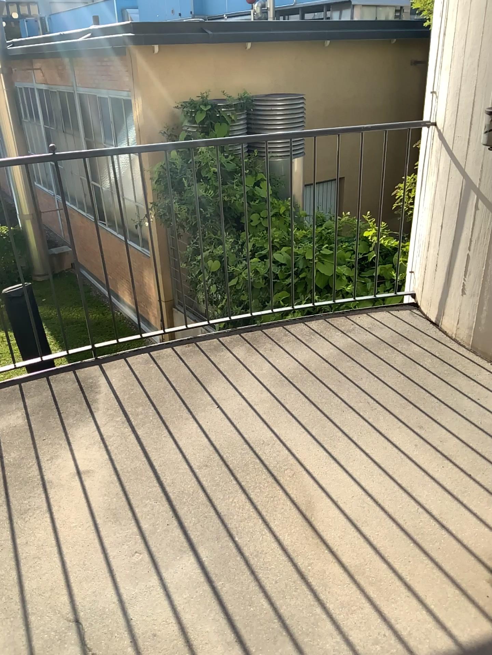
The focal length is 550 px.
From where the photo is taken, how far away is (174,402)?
97.6 inches

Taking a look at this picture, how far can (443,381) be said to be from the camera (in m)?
2.54

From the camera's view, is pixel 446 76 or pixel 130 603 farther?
pixel 446 76

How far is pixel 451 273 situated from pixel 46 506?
2175 mm

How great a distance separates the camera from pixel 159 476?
2.04 m

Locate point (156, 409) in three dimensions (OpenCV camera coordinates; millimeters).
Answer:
(-401, 371, 2418)

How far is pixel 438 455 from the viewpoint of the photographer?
210 centimetres

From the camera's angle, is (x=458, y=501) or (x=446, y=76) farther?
(x=446, y=76)

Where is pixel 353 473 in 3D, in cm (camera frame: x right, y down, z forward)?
(40, 55, 203)

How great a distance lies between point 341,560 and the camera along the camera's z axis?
5.50 feet

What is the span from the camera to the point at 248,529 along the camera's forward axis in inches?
70.9

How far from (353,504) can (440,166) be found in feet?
6.03

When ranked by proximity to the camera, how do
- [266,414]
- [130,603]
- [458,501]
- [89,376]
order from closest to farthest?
[130,603] → [458,501] → [266,414] → [89,376]

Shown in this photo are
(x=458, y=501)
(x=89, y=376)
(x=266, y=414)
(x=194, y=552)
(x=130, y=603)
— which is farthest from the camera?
(x=89, y=376)

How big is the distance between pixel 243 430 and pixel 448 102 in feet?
6.12

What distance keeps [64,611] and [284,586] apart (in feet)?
2.07

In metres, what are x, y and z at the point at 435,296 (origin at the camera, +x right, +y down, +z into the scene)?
(1.04, -0.16, 3.02)

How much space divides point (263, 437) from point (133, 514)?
0.61 meters

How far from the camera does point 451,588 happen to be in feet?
5.18

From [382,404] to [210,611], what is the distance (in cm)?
121

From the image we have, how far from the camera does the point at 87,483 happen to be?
2.01 meters

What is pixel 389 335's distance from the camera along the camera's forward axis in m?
2.95
